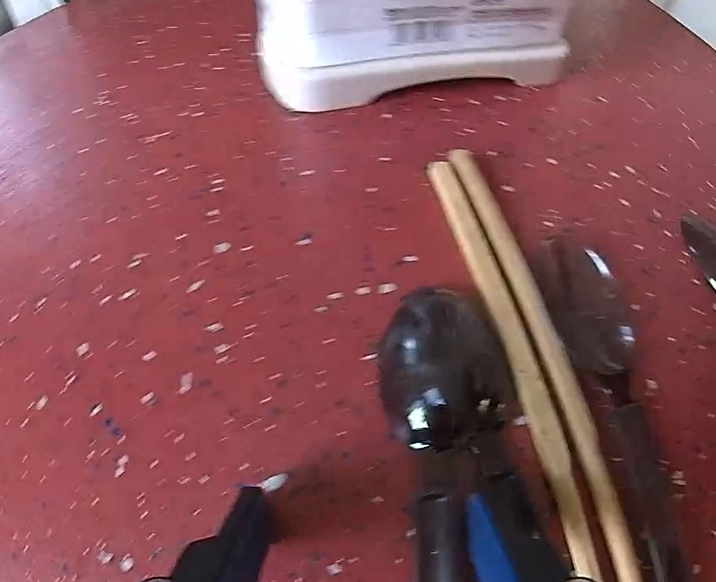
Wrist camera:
Query: Say the depth of the point at (x=52, y=90). Give it in cm.
Result: 25.5 centimetres
Query: Seen from the camera, which is farther off, the point at (x=265, y=419) or the point at (x=427, y=154)?
Result: the point at (x=427, y=154)
Query: Along the camera's optical axis, how much farther is the point at (x=519, y=128) than the point at (x=69, y=436), in cm?
Result: 7.3 centimetres
Query: Distance of the point at (x=31, y=381) from the lens, in cm?
Result: 14.0 centimetres
Query: Judging from the image, how far is the point at (x=427, y=154) from the point at (x=519, y=128), in cm?
Result: 5.0 centimetres
Query: For this image, is the point at (x=533, y=93) less than 54 centimetres away from the camera? (yes/no)
Result: yes
